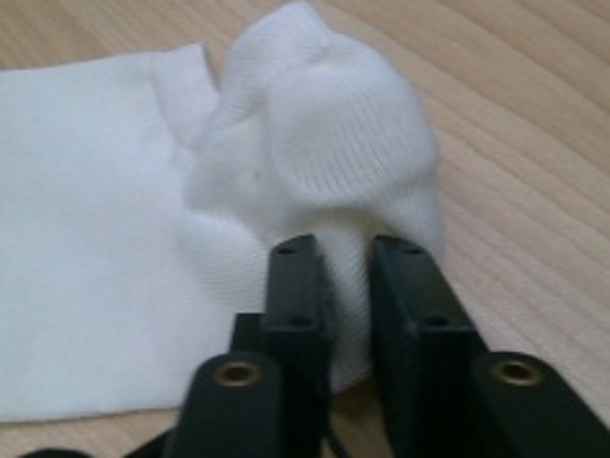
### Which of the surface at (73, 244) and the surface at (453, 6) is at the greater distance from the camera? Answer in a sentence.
The surface at (453, 6) is the more distant one.

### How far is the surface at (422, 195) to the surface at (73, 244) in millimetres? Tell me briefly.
Around 65 mm, point to point.

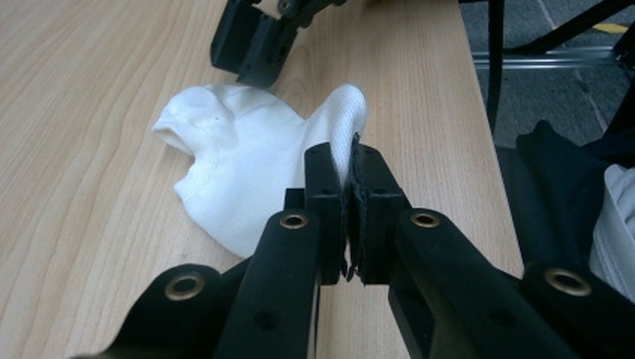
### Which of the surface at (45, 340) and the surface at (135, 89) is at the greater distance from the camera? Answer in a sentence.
The surface at (135, 89) is the more distant one.

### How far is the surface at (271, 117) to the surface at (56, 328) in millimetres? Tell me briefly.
Around 148 mm, point to point.

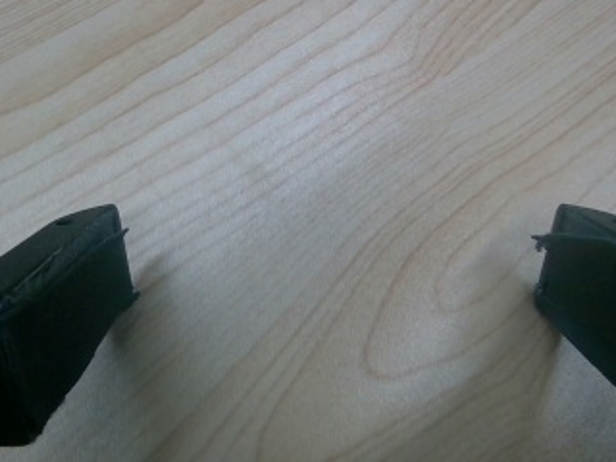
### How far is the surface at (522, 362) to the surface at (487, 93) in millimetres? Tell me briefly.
Around 72 mm, point to point.

